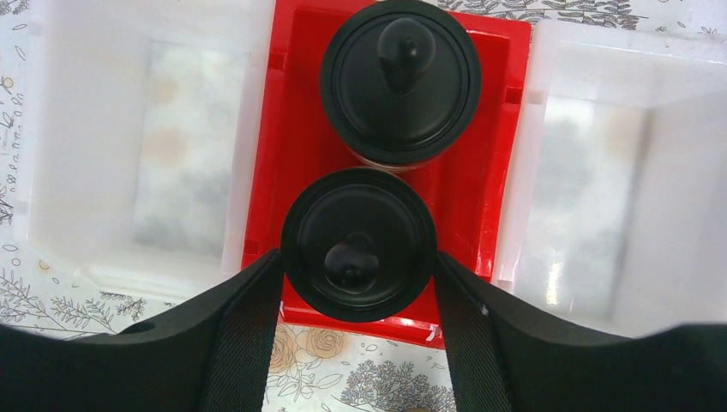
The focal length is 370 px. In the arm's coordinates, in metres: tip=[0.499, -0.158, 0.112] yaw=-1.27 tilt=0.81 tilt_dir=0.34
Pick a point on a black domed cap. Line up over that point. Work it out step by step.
Black domed cap: pixel (359, 235)
Going straight down, the gripper lands at: (360, 256)
Error right in the picture ≈ 0.002 m
Error up in the picture ≈ 0.012 m
Picture right, in the arm's axes = (cos(yaw), sin(yaw)) = (cos(-1.27), sin(-1.27)) = (0.296, -0.955)
Picture up, in the arm's axes = (-sin(yaw), cos(yaw)) = (0.955, 0.296)
Move = error right × picture right + error up × picture up = 0.002 × (0.296, -0.955) + 0.012 × (0.955, 0.296) = (0.012, 0.002) m
Target = tip + move = (0.499, -0.158) + (0.012, 0.002) = (0.511, -0.156) m
Distance to move = √(0.012² + 0.002²) = 0.012 m
Already lined up (within 0.02 m)? 0.012 < 0.02, so yes
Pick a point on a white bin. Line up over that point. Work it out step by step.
White bin: pixel (147, 75)
Going straight down, the gripper lands at: (360, 256)
Error right in the picture ≈ -0.152 m
Error up in the picture ≈ 0.106 m
Picture right, in the arm's axes = (cos(yaw), sin(yaw)) = (cos(-1.27), sin(-1.27)) = (0.296, -0.955)
Picture up, in the arm's axes = (-sin(yaw), cos(yaw)) = (0.955, 0.296)
Move = error right × picture right + error up × picture up = -0.152 × (0.296, -0.955) + 0.106 × (0.955, 0.296) = (0.056, 0.177) m
Target = tip + move = (0.499, -0.158) + (0.056, 0.177) = (0.555, 0.019) m
Distance to move = √(0.056² + 0.177²) = 0.186 m
Already lined up (within 0.02 m)? 0.186 ≥ 0.02, so no
